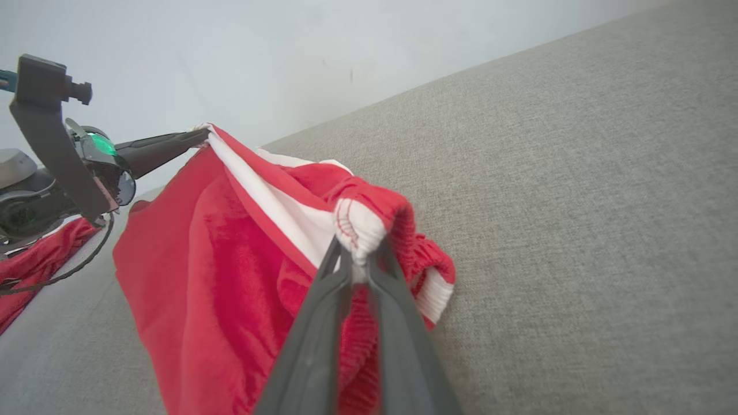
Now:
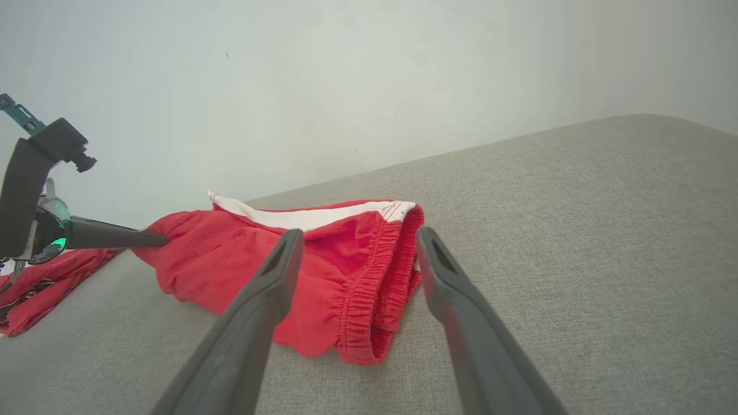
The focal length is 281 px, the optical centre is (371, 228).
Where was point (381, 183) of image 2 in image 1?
[373, 122]
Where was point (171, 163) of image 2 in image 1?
[143, 124]
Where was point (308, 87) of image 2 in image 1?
out of view
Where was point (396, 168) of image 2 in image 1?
[397, 98]
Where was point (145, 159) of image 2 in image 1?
[115, 122]
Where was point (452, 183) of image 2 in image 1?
[480, 113]
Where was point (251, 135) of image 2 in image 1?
[219, 76]
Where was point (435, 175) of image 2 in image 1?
[453, 102]
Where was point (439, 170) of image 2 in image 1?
[460, 93]
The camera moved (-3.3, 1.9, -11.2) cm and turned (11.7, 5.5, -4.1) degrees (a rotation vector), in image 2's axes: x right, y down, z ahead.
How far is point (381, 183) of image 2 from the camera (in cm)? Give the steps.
Same point in image 1: (373, 122)
Lens distortion: small
Corrected for the turn = (373, 122) rotated by (-11.7, -5.5, 4.1) degrees = (352, 183)
Shift in x = 352 - 381 = -29 px
Pixels from centre = 352 - 371 = -19 px
Depth = (focal length * move right - pixels from centre * move ahead) / shift = (281 * (-3.3) - (-19) * (-11.2)) / (-29) = (-927.3 - 212.8) / (-29) = -1140.1 / (-29) = 39.3 cm
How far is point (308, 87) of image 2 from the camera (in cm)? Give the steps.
Same point in image 1: out of view, so can't triangulate
Depth by eye: about 55.3 cm
